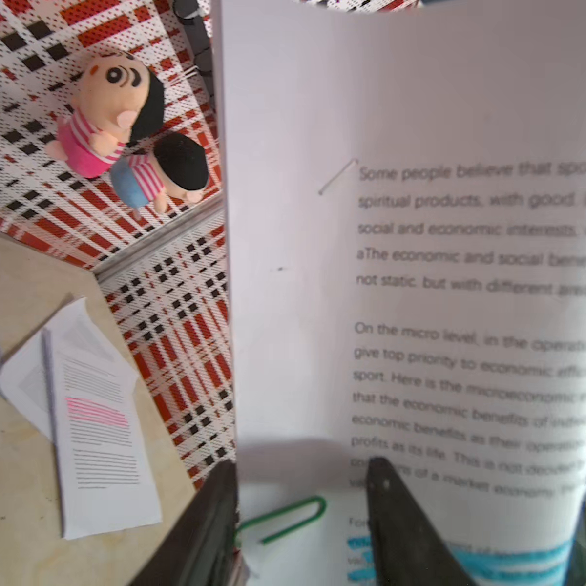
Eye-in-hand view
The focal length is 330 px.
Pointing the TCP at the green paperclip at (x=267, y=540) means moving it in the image down.
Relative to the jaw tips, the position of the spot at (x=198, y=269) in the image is higher.
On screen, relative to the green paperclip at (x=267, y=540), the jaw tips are higher.
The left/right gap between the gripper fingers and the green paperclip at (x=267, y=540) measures 1.0 centimetres left.
